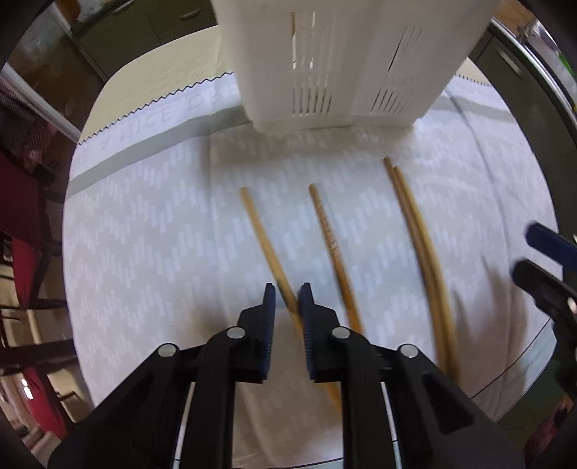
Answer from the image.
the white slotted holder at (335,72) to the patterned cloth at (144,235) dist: 16.2 centimeters
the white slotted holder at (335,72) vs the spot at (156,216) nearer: The white slotted holder at (335,72)
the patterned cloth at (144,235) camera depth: 13.9 centimeters
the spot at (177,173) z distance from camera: 14.6 centimeters
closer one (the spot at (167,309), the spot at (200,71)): The spot at (167,309)
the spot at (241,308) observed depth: 12.8 centimeters
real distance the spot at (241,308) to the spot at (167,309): 5.3 centimeters
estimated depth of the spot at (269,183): 14.1 centimeters
